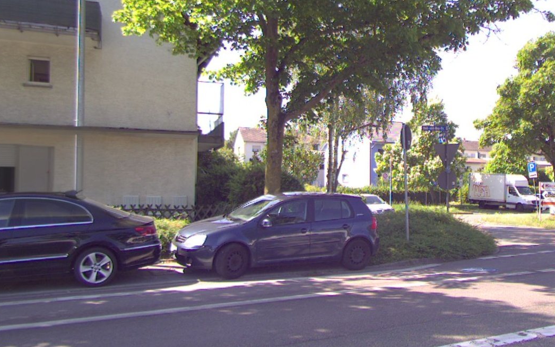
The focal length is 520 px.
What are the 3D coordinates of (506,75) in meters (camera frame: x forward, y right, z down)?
(26.42, 12.15, -5.02)

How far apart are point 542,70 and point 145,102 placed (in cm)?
1927

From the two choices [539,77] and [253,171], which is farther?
[539,77]

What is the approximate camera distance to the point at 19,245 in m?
8.34

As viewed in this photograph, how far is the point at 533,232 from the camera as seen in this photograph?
17054 mm

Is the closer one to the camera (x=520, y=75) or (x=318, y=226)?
(x=318, y=226)

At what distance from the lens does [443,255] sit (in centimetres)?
1172

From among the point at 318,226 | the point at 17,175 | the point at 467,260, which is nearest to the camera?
the point at 318,226

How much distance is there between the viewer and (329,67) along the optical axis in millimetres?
15350

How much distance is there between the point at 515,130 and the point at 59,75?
811 inches

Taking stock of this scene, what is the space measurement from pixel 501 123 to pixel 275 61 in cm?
1768

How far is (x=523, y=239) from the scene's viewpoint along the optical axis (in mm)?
14975

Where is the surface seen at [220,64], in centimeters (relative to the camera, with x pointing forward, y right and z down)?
(1540, -158, -300)

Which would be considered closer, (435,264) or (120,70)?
(435,264)

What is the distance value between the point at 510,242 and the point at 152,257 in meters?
10.4

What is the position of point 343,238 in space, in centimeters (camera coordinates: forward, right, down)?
(1027, 131, 124)

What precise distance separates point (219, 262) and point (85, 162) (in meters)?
10.3

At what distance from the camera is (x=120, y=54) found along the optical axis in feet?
60.4

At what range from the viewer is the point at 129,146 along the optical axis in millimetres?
18417

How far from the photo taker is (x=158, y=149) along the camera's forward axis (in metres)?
18.7

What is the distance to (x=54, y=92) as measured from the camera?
58.7 feet

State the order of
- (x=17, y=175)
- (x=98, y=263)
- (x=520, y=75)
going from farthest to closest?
(x=520, y=75)
(x=17, y=175)
(x=98, y=263)

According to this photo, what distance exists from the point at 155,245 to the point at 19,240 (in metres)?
2.13
